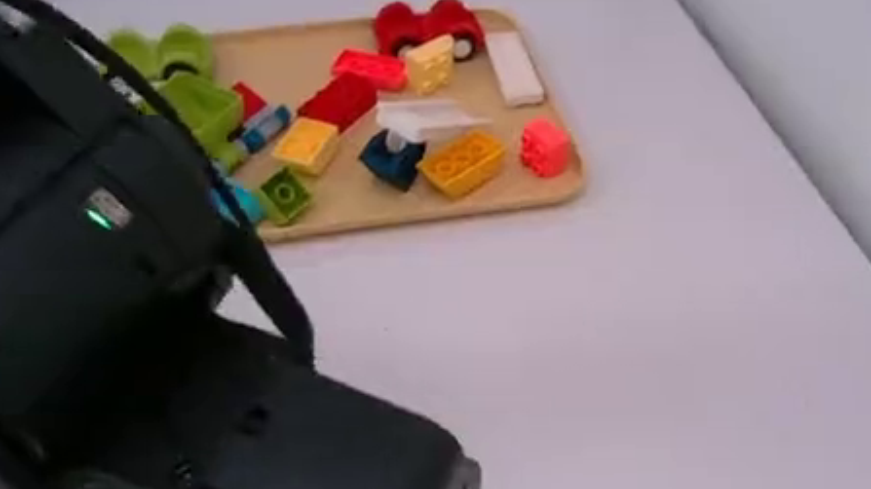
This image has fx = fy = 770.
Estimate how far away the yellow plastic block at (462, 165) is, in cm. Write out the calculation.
Physical size ≈ 5.9 cm
Opposite edges: (433, 182), (499, 144)
Size in the image = √((499 - 433)² + (182 - 144)²) = 76 px
Distance = focal length × physical size / size in the image = 770 × 5.9 / 76 = 59.8 cm
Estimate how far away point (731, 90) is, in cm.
67.5
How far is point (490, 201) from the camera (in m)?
0.571
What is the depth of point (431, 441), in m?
0.174
